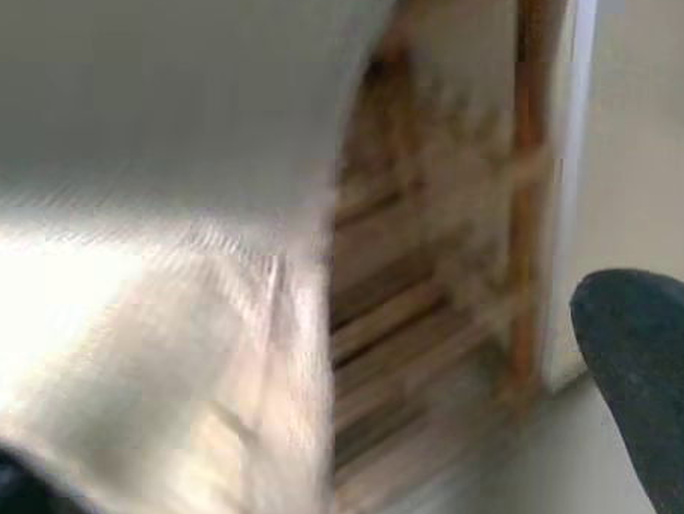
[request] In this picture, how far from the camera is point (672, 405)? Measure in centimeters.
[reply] It's about 7.3 centimeters away.
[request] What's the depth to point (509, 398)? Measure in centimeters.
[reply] Somewhere near 85.1 centimeters.
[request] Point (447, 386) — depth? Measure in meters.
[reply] Its depth is about 0.876 meters.
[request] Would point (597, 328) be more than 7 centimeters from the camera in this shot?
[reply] yep
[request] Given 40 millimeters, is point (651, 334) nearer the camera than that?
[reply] nope
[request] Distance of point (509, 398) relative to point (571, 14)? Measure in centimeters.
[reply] Just about 57.0 centimeters.
